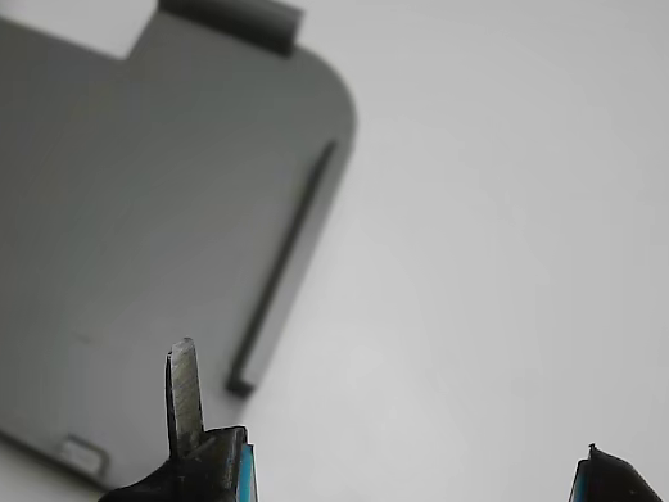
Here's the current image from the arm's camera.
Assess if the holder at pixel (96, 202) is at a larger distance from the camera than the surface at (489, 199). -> No
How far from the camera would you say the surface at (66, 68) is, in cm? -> 29.9 centimeters
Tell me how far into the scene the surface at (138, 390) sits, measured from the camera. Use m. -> 0.264 meters
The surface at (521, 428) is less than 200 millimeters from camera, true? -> No
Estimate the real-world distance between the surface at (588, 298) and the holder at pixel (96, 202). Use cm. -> 21.3 centimeters
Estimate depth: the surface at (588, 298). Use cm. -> 37.3 centimeters
